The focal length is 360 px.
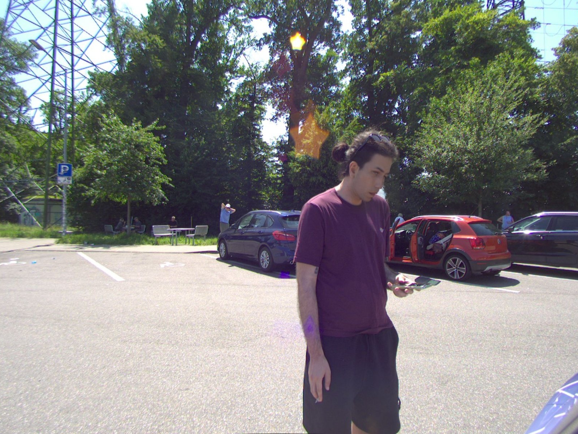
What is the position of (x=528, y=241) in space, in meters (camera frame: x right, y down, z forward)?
(6.39, 0.63, 9.75)

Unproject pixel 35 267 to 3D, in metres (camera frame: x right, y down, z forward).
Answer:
(-6.83, 1.30, 9.51)

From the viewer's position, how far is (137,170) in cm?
1771

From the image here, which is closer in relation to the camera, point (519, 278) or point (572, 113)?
point (519, 278)

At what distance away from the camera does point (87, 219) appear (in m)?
30.0

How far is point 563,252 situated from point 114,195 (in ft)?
63.4

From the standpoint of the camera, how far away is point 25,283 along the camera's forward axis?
7342 mm

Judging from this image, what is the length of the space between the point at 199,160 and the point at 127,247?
12002mm

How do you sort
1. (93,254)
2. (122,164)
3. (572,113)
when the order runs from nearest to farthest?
1. (93,254)
2. (122,164)
3. (572,113)

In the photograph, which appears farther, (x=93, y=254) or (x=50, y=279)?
(x=93, y=254)

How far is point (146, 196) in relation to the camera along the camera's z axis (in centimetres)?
1897

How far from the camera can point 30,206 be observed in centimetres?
3734

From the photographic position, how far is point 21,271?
871 centimetres

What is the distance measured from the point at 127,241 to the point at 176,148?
11514 mm

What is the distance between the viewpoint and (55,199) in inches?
1464

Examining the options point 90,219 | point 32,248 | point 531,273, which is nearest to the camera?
point 531,273

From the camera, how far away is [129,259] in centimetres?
1130

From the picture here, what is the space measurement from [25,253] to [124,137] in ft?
23.2

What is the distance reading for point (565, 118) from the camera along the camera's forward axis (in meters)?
21.3

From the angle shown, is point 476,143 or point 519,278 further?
point 476,143

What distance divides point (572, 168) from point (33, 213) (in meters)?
45.7

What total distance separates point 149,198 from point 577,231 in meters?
17.0

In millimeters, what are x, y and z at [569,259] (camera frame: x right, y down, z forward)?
(6952, 1015, 9056)
